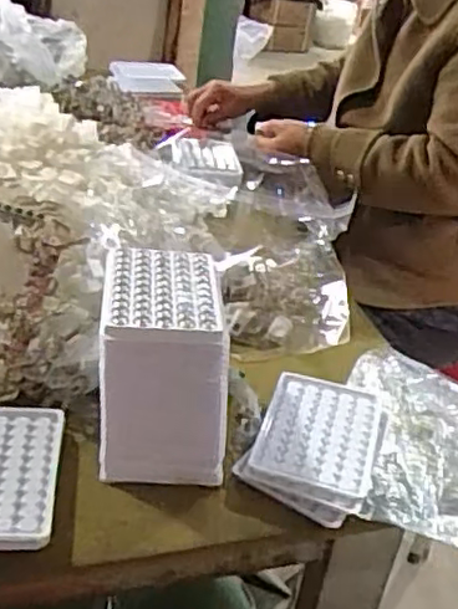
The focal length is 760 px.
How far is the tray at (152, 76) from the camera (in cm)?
146.9
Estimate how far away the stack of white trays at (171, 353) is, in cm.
60.4
